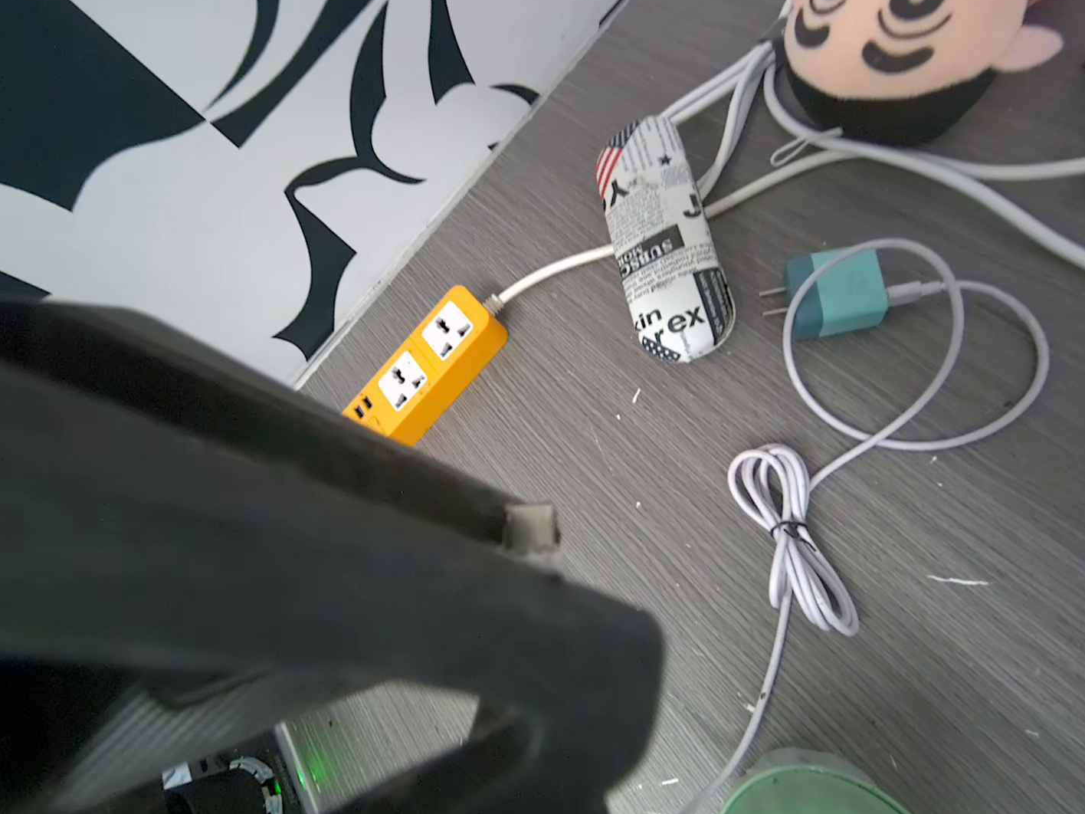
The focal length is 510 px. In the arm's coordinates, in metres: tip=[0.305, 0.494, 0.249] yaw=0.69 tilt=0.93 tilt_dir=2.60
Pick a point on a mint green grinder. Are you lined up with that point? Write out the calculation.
Mint green grinder: at (805, 809)
Where the gripper would land, going straight down: (702, 657)
Error right in the image ≈ 0.042 m
Error up in the image ≈ -0.041 m
Image right, in the arm's axes = (cos(yaw), sin(yaw)) = (cos(0.69), sin(0.69)) = (0.771, 0.637)
Image up, in the arm's axes = (-sin(yaw), cos(yaw)) = (-0.637, 0.771)
Move = error right * image right + error up * image up = 0.042 * (0.771, 0.637) + (-0.041) * (-0.637, 0.771) = (0.058, -0.005) m
Target = tip + move = (0.305, 0.494) + (0.058, -0.005) = (0.363, 0.489) m
Length of the move = sqrt(0.058^2 + (-0.005)^2) = 0.058 m
Lined up (within 0.02 m)? 0.058 >= 0.02, so no
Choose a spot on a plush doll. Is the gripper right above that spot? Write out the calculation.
Plush doll: at (903, 33)
Where the gripper would land, going straight down: (702, 657)
Error right in the image ≈ 0.139 m
Error up in the image ≈ 0.269 m
Image right, in the arm's axes = (cos(yaw), sin(yaw)) = (cos(0.69), sin(0.69)) = (0.771, 0.637)
Image up, in the arm's axes = (-sin(yaw), cos(yaw)) = (-0.637, 0.771)
Move = error right * image right + error up * image up = 0.139 * (0.771, 0.637) + 0.269 * (-0.637, 0.771) = (-0.064, 0.296) m
Target = tip + move = (0.305, 0.494) + (-0.064, 0.296) = (0.241, 0.790) m
Length of the move = sqrt((-0.064)^2 + 0.296^2) = 0.303 m
Lined up (within 0.02 m)? 0.303 >= 0.02, so no
